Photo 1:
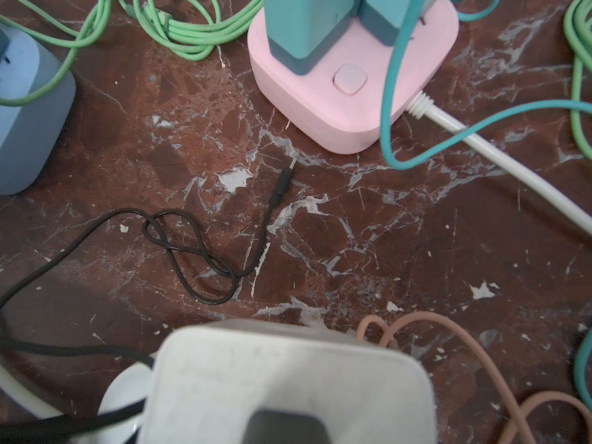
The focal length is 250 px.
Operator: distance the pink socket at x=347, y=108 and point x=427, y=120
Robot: 0.064 m
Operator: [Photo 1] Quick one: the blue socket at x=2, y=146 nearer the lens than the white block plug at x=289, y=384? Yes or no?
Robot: No
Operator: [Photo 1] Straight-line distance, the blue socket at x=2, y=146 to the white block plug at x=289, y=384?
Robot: 0.204 m
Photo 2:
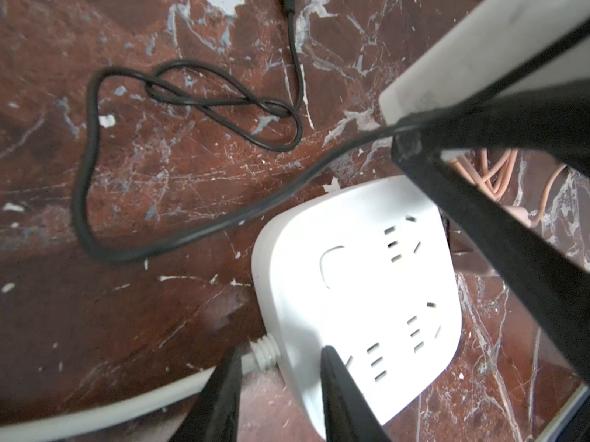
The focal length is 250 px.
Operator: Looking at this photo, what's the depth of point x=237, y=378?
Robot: 0.086 m
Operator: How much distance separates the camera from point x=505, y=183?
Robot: 0.198 m
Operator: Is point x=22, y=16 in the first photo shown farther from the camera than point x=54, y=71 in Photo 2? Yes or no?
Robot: Yes
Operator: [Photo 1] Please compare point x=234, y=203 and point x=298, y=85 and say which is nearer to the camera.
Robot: Point x=298, y=85
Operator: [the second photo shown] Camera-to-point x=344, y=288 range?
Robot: 0.105 m
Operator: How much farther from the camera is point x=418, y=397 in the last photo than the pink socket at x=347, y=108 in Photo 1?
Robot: 0.031 m
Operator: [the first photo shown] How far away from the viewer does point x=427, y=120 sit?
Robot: 0.165 m
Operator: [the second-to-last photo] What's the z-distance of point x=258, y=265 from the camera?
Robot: 0.151 m
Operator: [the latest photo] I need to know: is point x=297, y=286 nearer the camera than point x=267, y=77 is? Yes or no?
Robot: Yes
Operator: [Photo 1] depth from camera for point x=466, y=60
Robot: 0.172 m
